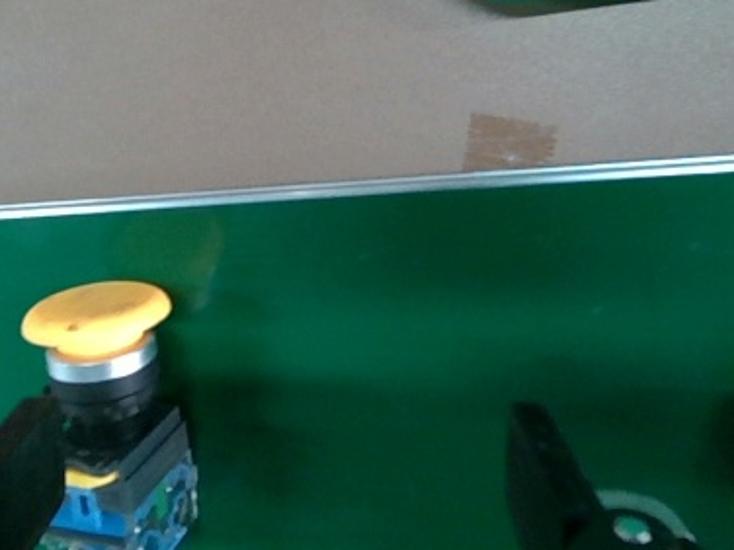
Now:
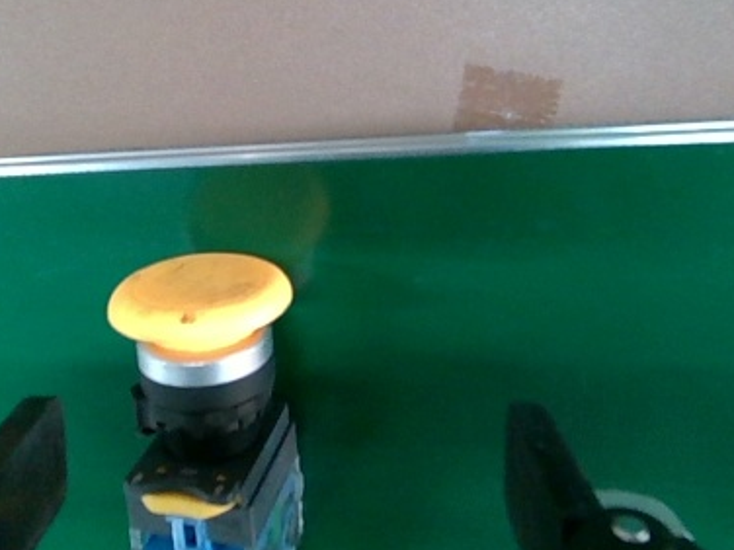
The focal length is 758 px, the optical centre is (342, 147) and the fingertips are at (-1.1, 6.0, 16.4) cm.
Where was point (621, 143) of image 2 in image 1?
[596, 177]
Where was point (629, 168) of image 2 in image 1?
[594, 200]
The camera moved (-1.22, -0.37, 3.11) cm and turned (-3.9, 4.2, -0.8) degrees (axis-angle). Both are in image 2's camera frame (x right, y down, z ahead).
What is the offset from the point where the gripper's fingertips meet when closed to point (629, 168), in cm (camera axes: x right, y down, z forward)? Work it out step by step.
Same point in image 1: (594, 200)
Lens distortion: small
Corrected for the turn = (594, 200) rotated by (3.9, -4.2, 0.8) degrees = (533, 151)
Shift in x = 533 - 629 = -96 px
Pixels from centre = 533 - 342 = 191 px
Depth = (focal length * move right - pixels from centre * move ahead) / shift = (758 * (-1.22) - 191 * 3.11) / (-96) = (-924.76 - 594.01) / (-96) = -1518.77 / (-96) = 15.8 cm
Right of the camera = (x - centre x) * depth / focal length = (629 - 342) * 15.8 / 758 = 6.0 cm
Down from the camera = (y - centre y) * depth / focal length = (168 - 147) * 15.8 / 758 = 0.4 cm
From the fingertips = (right, down, depth) - fingertips = (6.0, 0.4, 15.8) - (-1.1, 6.0, 16.4) = (7.1, -5.6, -0.6) cm
Would closing now pinch that exact spot? no
